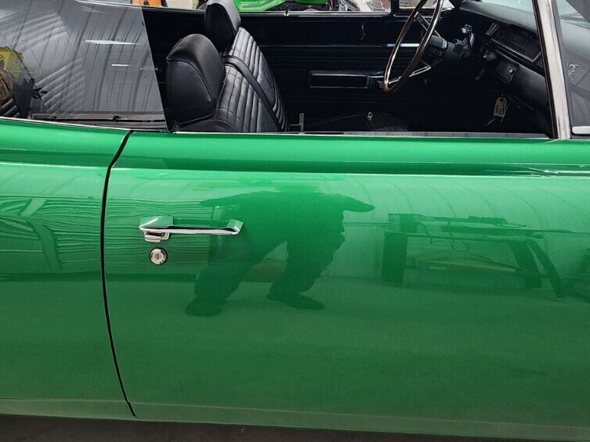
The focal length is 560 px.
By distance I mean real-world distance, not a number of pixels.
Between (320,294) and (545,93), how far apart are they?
788 millimetres

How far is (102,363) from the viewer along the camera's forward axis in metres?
1.19

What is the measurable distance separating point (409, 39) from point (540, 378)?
1.64 meters

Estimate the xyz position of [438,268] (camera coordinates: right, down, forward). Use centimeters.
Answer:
(27, 9, 112)

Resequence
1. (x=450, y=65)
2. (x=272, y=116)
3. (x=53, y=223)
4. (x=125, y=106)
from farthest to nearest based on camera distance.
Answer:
1. (x=450, y=65)
2. (x=272, y=116)
3. (x=125, y=106)
4. (x=53, y=223)

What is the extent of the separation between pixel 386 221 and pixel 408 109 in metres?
1.32

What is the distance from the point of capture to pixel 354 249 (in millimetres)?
1101

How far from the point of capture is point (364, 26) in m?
2.51

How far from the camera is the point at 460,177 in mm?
1121

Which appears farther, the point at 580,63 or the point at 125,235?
the point at 580,63

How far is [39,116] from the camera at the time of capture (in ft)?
4.15

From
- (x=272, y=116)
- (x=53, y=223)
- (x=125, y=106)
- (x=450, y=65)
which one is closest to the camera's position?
(x=53, y=223)

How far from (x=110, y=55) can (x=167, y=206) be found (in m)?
0.91

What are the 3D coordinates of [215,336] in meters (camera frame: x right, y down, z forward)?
(-0.17, 0.24, 1.16)

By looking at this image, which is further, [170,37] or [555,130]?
[170,37]

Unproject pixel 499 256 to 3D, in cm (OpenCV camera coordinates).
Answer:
(38, 7, 112)

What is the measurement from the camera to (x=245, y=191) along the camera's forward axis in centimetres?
107

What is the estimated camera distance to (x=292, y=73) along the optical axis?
7.95 feet

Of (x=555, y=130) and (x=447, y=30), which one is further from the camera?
(x=447, y=30)

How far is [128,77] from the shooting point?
158cm

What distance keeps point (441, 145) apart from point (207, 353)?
652mm

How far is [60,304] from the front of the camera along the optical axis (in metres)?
1.11

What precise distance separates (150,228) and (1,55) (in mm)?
702
